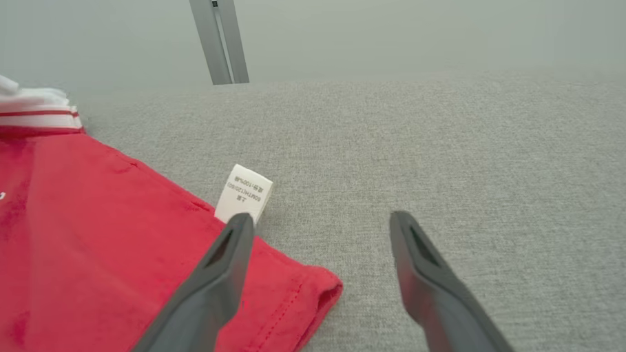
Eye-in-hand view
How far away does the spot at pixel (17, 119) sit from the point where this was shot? Close to 264 mm.
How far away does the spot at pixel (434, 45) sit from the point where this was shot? Close to 655 mm.
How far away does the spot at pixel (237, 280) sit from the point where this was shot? Close to 88 mm.
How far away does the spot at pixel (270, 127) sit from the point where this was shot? Close to 284 mm.
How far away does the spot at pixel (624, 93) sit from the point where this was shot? Close to 309 mm.
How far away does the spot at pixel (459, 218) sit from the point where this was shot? Close to 189 mm.
